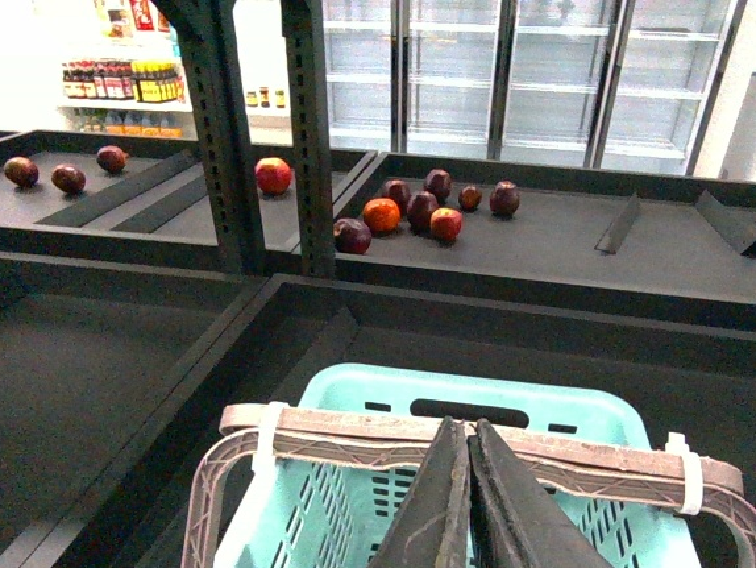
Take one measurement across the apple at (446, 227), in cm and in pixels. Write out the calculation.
True size ≈ 7.7 cm
Endpoints: (446, 208), (446, 241)
Size in pixels = 241 - 208 = 33 px
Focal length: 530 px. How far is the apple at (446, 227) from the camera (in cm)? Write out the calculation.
Distance from the camera = focal length × true size / size in pixels = 530 × 7.7 / 33 = 123.7 cm
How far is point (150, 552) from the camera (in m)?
0.51
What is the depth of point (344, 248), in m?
1.11
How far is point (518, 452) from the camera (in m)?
0.25
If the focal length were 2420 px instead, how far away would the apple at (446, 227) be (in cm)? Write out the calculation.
Distance from the camera = focal length × true size / size in pixels = 2420 × 7.7 / 33 = 564.7 cm
